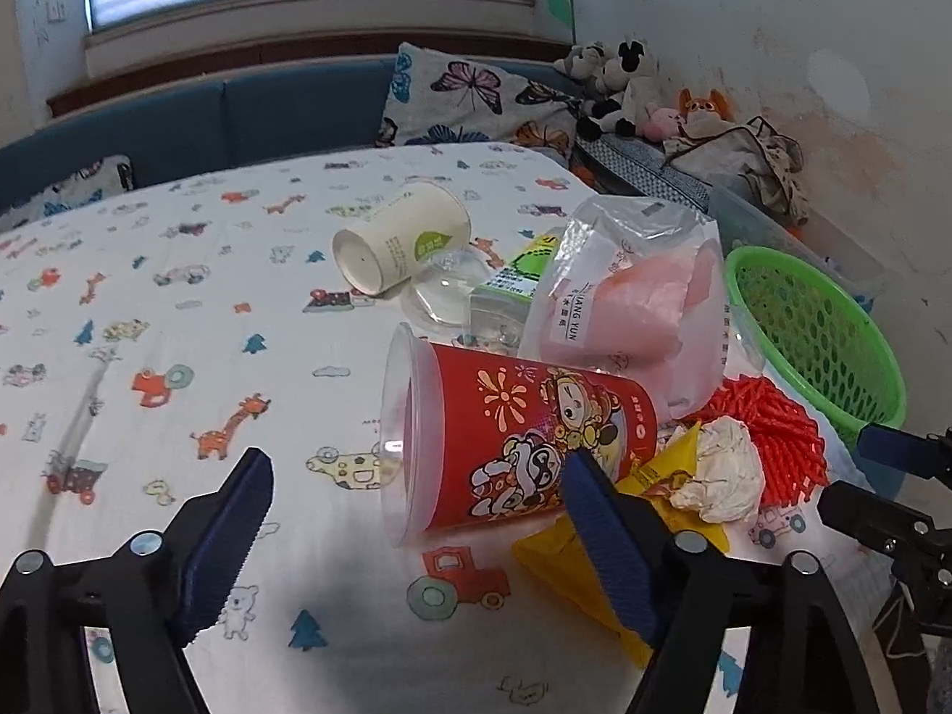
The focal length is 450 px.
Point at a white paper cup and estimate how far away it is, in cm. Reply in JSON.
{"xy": [424, 217], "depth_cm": 30.9}
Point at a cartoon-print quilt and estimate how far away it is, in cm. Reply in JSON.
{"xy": [90, 364], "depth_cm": 26.4}
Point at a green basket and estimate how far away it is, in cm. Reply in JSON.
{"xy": [790, 293], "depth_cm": 40.4}
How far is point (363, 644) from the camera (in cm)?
15.0
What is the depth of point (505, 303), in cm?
24.7
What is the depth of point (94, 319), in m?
0.302
